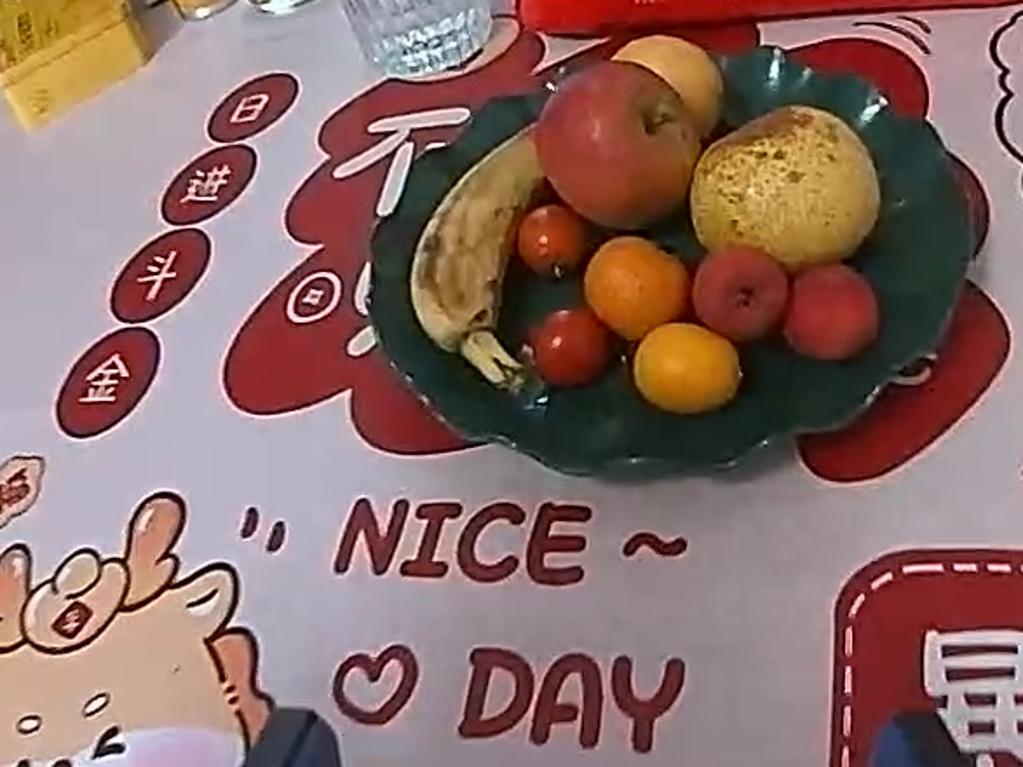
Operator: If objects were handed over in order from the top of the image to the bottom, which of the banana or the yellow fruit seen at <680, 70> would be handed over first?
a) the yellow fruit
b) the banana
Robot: a)
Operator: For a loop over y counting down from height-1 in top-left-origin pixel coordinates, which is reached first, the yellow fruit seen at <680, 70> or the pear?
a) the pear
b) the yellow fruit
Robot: a)
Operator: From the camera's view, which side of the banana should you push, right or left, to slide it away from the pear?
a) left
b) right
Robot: b)
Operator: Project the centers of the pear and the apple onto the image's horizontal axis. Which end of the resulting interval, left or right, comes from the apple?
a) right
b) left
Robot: b)
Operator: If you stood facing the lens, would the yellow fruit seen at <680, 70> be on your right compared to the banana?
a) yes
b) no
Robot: b)
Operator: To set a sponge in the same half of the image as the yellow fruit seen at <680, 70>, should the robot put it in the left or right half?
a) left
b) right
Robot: b)
